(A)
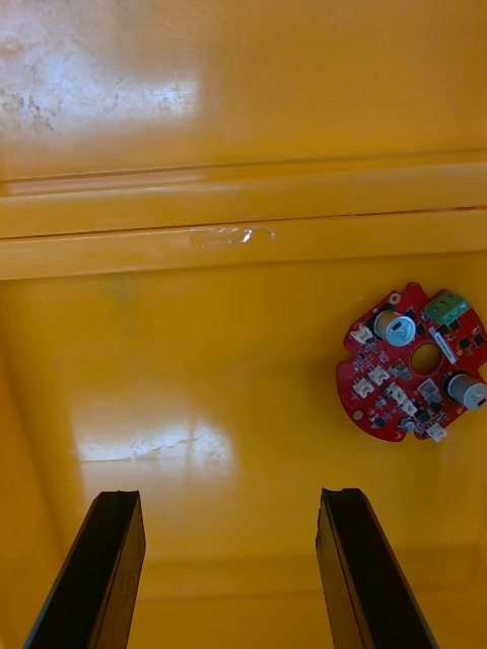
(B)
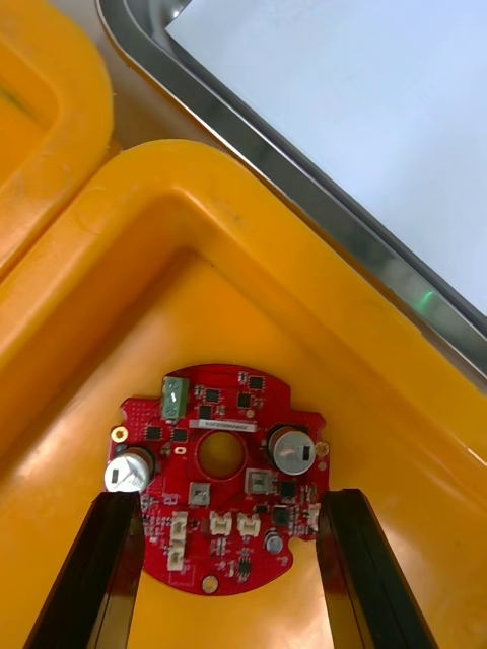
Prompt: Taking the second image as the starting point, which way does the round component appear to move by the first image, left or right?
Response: right

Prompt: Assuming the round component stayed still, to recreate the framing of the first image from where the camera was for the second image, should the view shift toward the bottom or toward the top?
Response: toward the bottom

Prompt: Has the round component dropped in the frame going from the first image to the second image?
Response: yes

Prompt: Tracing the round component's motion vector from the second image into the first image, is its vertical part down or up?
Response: up

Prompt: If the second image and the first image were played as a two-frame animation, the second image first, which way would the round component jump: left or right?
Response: right

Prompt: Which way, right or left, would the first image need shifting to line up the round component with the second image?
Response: left

